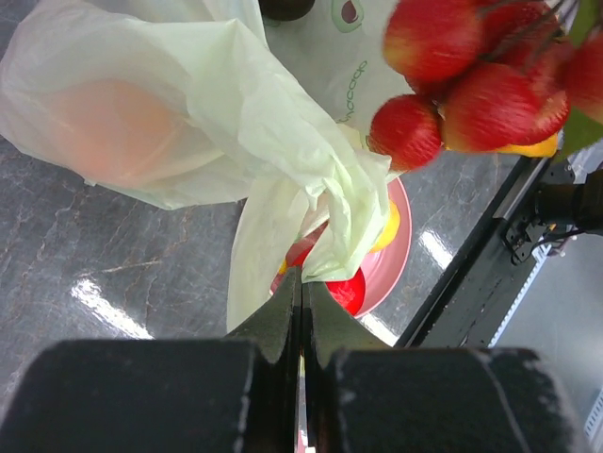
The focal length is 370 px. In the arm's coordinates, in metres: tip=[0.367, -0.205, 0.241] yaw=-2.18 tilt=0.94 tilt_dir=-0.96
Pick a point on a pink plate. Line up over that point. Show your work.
Pink plate: at (382, 268)
Spot straight below the gripper: (302, 274)
Gap right in the picture ≈ 0.204 m
Gap up in the picture ≈ -0.038 m
Picture right, in the arm's axes = (cos(yaw), sin(yaw)) = (cos(-2.18), sin(-2.18)) = (-0.572, -0.820)
Picture up, in the arm's axes = (-sin(yaw), cos(yaw)) = (0.820, -0.572)
Move = gap right × picture right + gap up × picture up = 0.204 × (-0.572, -0.820) + (-0.038) × (0.820, -0.572) = (-0.148, -0.146) m
New position = tip + move = (0.367, -0.205) + (-0.148, -0.146) = (0.219, -0.351) m
Length of the move = √((-0.148)² + (-0.146)²) = 0.208 m
Lined up before moving (within 0.02 m)? 0.208 ≥ 0.02, so no
